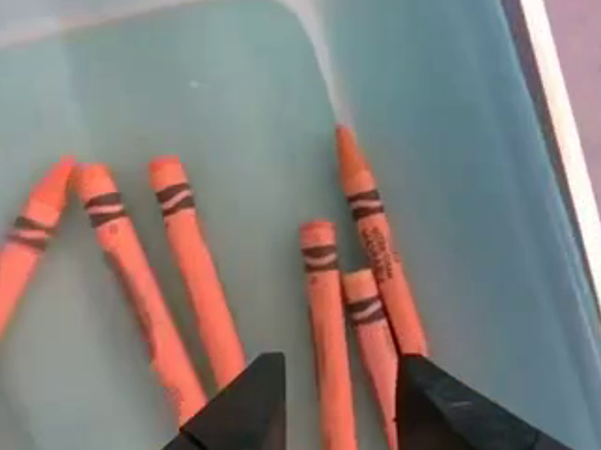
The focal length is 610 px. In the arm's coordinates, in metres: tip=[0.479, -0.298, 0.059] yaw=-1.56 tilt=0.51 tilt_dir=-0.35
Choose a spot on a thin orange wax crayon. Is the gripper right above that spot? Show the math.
Thin orange wax crayon: pixel (318, 234)
Going straight down, the gripper lands at: (295, 380)
Offset right in the image ≈ 0.003 m
Offset up in the image ≈ 0.037 m
Image right, in the arm's axes = (cos(yaw), sin(yaw)) = (cos(-1.56), sin(-1.56)) = (0.011, -1.000)
Image up, in the arm's axes = (-sin(yaw), cos(yaw)) = (1.000, 0.011)
Move = offset right * image right + offset up * image up = 0.003 * (0.011, -1.000) + 0.037 * (1.000, 0.011) = (0.037, -0.003) m
New position = tip + move = (0.479, -0.298) + (0.037, -0.003) = (0.516, -0.301) m
Length of the move = sqrt(0.037^2 + (-0.003)^2) = 0.037 m
Lined up (within 0.02 m)? 0.037 >= 0.02, so no
